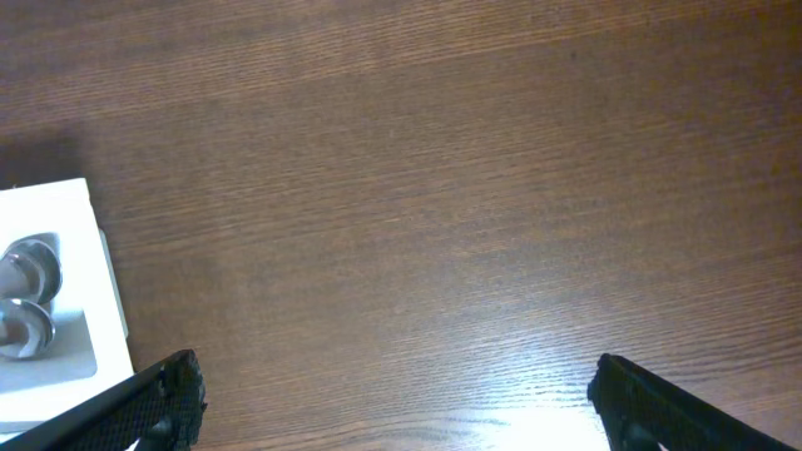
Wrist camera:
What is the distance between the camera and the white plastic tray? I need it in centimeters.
24 cm

